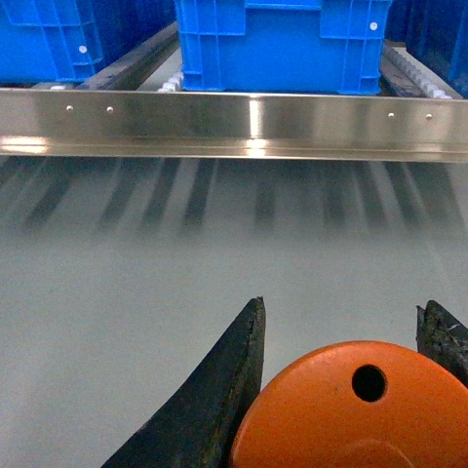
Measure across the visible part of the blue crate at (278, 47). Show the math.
Real size ≈ 29.6 cm
Opposite edges: (181, 47), (381, 47)
Size in the image = 381 − 181 = 200 px
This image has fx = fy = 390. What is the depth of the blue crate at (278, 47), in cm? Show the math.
Distance from the camera = focal length × real size ÷ size in the image = 390 × 29.6 ÷ 200 = 57.7 cm
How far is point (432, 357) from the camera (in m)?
0.088
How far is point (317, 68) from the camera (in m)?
0.592
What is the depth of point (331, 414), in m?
0.064
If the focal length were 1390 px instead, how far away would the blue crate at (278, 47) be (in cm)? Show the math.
Distance from the camera = focal length × real size ÷ size in the image = 1390 × 29.6 ÷ 200 = 205.7 cm
